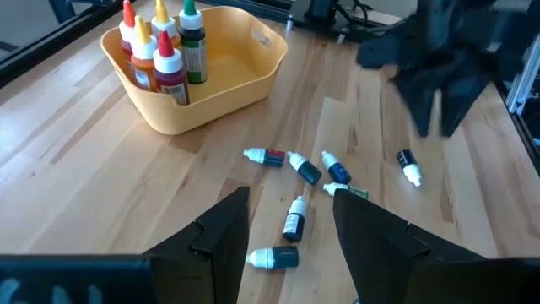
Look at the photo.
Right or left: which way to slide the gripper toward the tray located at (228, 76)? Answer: left
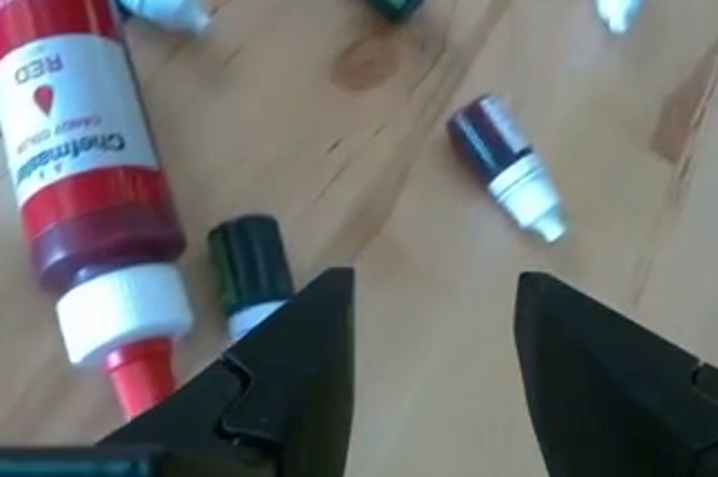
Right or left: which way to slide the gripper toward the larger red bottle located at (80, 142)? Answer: left
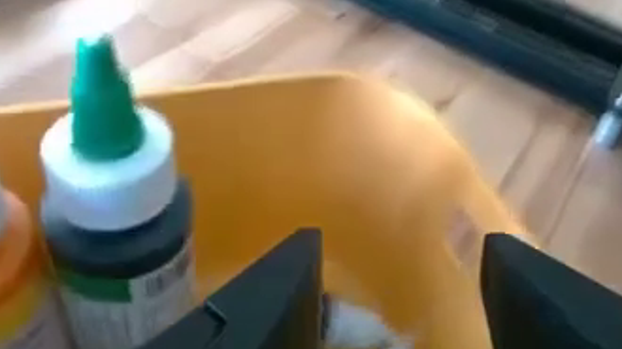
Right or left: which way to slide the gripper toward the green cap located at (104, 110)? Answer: left
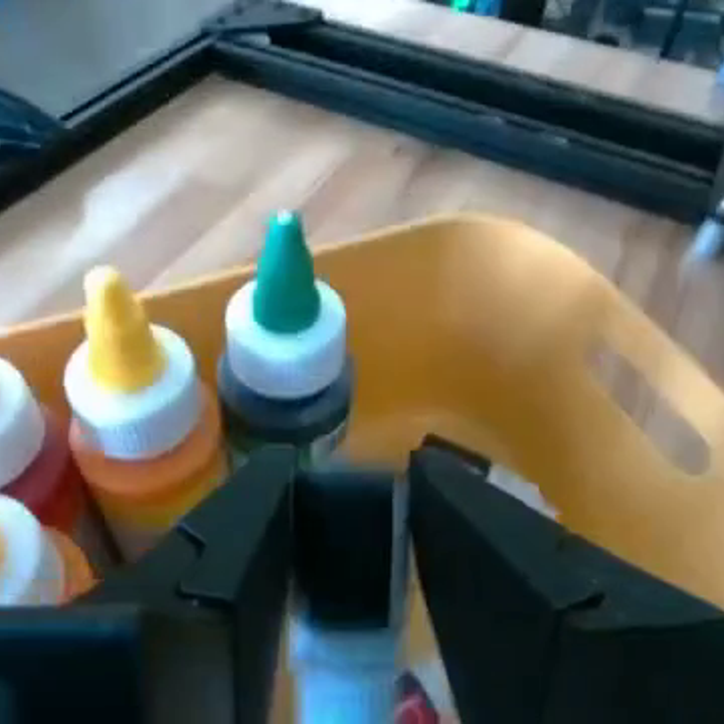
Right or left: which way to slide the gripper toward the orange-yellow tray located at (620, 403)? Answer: right
